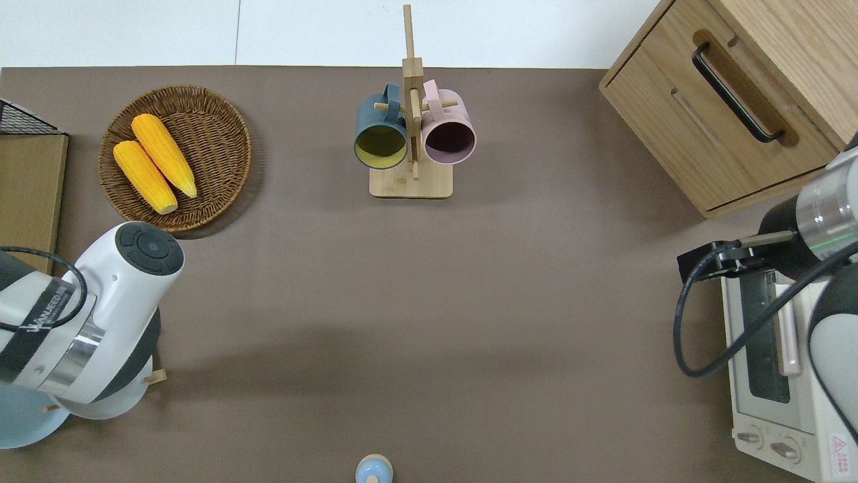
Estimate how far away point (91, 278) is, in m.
0.457
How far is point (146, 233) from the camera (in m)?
0.472
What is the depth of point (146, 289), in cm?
45.5
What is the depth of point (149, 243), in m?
0.469
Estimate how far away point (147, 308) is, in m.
0.461
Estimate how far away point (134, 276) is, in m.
0.445
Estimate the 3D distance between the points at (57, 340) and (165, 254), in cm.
11.5
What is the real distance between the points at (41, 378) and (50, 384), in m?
0.010
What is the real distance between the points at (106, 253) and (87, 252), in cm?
3.6
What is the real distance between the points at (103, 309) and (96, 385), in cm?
6.8
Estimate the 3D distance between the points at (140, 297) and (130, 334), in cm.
3.5
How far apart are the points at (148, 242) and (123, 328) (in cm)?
8.6
